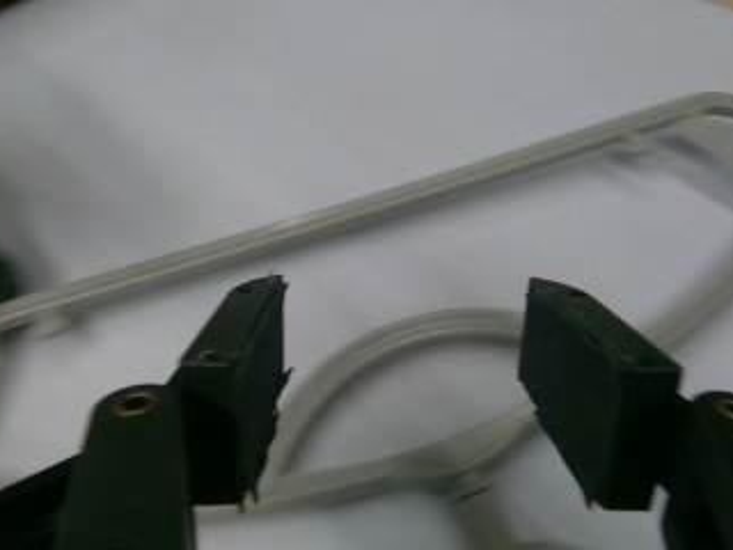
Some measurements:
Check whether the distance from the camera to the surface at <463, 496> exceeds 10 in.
no
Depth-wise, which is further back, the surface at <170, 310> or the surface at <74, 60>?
surface at <74, 60>
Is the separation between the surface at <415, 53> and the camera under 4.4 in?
no
